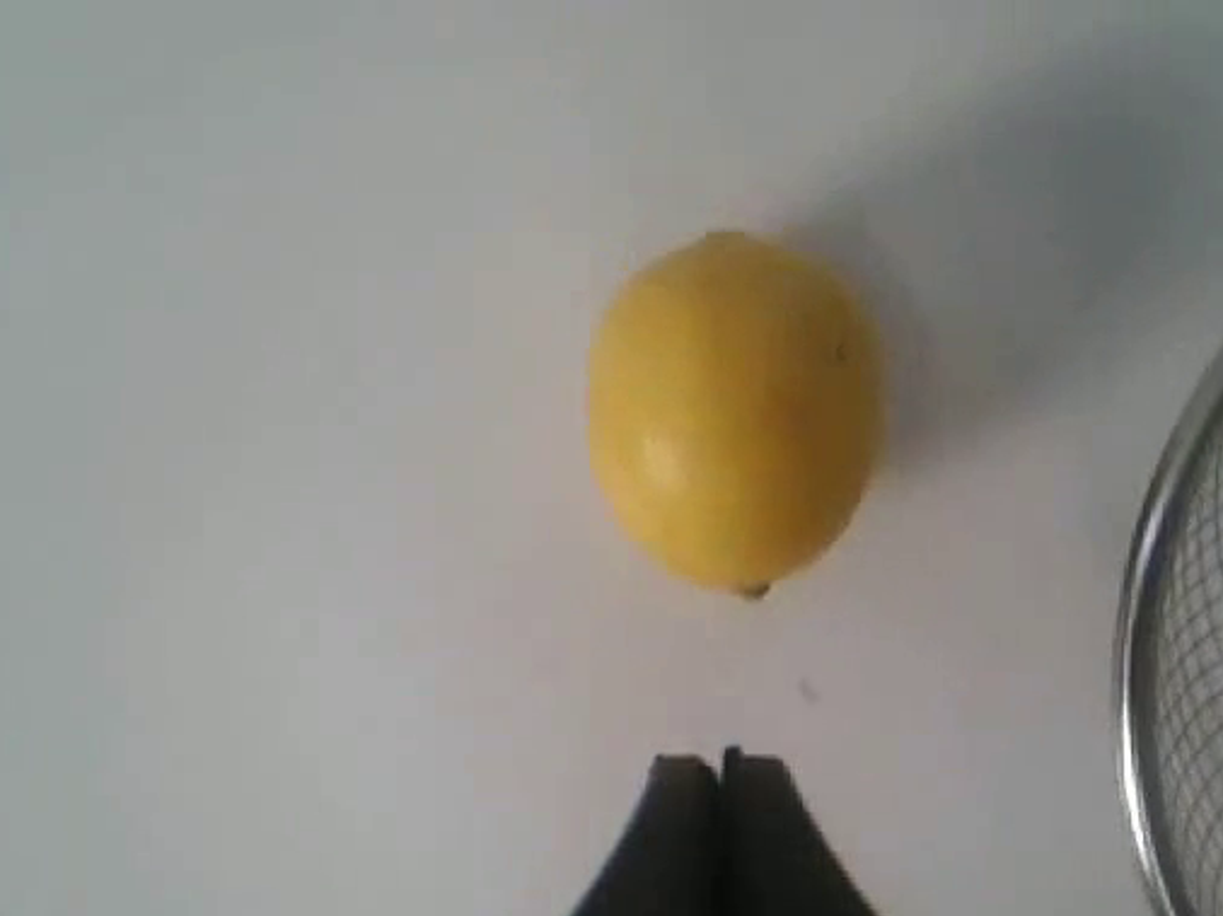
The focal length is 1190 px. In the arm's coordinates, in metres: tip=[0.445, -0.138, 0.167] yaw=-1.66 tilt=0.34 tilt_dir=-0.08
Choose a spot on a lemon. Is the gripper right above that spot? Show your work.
Lemon: pixel (735, 412)
Spot straight below the gripper: (711, 657)
Error right in the image: about 0.005 m
Error up in the image: about 0.050 m
Image right, in the arm's axes = (cos(yaw), sin(yaw)) = (cos(-1.66), sin(-1.66)) = (-0.089, -0.996)
Image up, in the arm's axes = (-sin(yaw), cos(yaw)) = (0.996, -0.089)
Move = error right * image right + error up * image up = 0.005 * (-0.089, -0.996) + 0.050 * (0.996, -0.089) = (0.049, -0.009) m
Goal = tip + move = (0.445, -0.138) + (0.049, -0.009) = (0.494, -0.147) m
Length of the move = sqrt(0.049^2 + (-0.009)^2) = 0.050 m
Lined up (within 0.02 m)? 0.050 >= 0.02, so no
